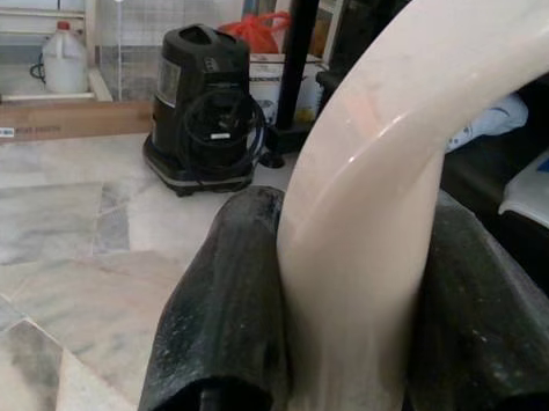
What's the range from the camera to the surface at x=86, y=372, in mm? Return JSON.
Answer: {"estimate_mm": 854}
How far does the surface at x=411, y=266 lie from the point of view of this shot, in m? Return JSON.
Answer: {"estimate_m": 0.063}
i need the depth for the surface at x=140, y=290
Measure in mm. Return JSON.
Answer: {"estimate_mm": 1025}
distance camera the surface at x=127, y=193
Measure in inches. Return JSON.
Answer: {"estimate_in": 50.9}
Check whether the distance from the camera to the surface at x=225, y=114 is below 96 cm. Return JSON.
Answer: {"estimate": false}
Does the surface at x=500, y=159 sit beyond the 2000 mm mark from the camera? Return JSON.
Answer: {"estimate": false}
